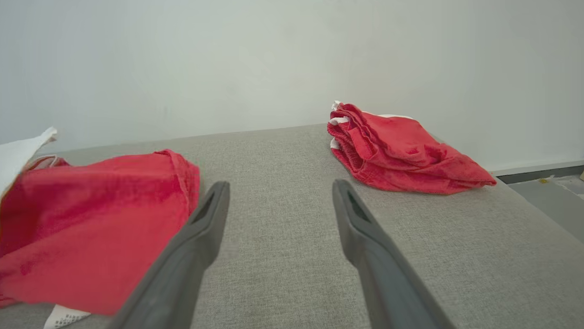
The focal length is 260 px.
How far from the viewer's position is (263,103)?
59.5cm

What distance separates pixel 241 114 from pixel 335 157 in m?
0.34

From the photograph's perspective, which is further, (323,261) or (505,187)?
(505,187)

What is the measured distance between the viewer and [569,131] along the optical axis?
730 millimetres

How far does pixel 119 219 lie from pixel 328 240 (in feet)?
0.57

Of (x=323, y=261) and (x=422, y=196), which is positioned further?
(x=422, y=196)

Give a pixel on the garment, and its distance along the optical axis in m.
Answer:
[99, 225], 0.194 m

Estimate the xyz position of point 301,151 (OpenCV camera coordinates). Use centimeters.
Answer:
(1.4, -1.8, 35.6)

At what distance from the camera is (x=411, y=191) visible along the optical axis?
0.895 ft

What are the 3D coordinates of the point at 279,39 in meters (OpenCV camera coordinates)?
(-0.027, -0.259, 0.542)

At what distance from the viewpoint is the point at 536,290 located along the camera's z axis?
0.18 metres

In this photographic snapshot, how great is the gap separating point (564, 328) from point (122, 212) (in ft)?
1.11

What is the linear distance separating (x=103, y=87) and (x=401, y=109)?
68.2 cm

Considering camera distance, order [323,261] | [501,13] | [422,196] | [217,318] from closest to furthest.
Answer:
[217,318] < [323,261] < [422,196] < [501,13]

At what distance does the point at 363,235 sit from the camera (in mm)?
81

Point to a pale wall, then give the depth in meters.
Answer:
(215, 50), 0.537 meters

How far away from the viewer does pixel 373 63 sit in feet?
1.92

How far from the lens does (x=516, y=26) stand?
58.0cm

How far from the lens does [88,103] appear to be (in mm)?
549
